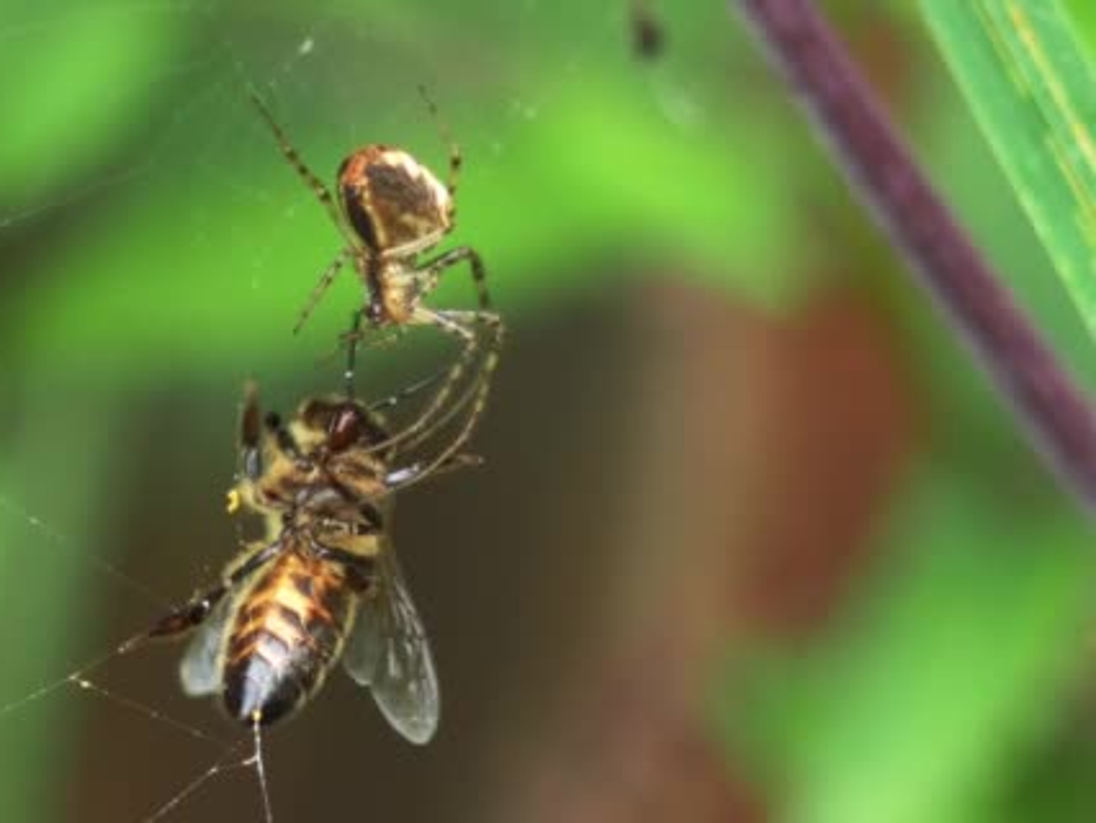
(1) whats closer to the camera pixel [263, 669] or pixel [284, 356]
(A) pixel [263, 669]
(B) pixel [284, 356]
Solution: (A)
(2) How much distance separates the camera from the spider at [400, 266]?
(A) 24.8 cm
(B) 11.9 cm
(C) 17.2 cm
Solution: (B)
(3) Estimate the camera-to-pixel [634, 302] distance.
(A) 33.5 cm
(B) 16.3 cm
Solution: (B)
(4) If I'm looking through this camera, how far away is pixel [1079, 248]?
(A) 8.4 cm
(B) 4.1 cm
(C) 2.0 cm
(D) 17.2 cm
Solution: (A)
